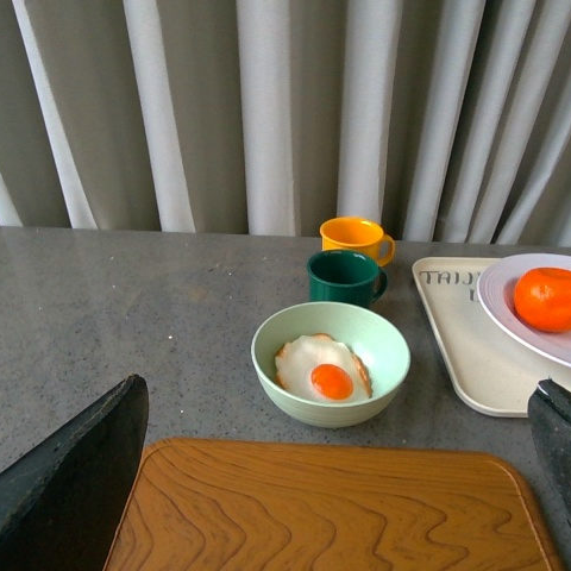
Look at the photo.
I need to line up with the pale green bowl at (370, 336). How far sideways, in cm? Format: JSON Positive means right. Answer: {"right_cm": 6.4}
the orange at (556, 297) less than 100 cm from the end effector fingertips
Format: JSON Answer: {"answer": true}
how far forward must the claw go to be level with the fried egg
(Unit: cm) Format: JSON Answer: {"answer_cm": 24.8}
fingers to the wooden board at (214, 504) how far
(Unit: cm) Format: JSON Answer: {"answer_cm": 25.9}
